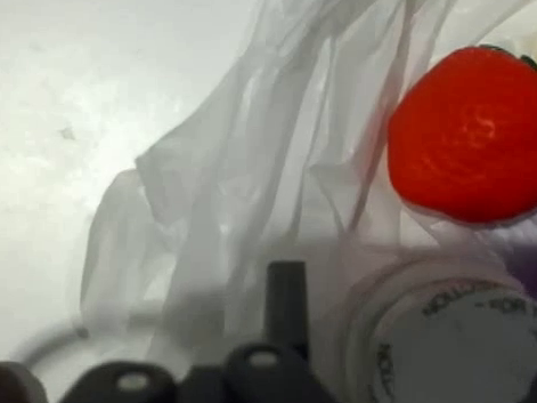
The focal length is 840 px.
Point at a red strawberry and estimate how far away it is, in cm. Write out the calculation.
Pixel: (479, 159)
Edges: (452, 52), (494, 221)
Apparent span = √((494 − 452)² + (221 − 52)²) = 174 px
Real span ≈ 4.5 cm
Distance = focal length × real span / apparent span = 840 × 4.5 / 174 = 21.7 cm
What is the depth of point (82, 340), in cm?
23.6
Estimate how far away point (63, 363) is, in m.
0.236
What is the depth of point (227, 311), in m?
0.208
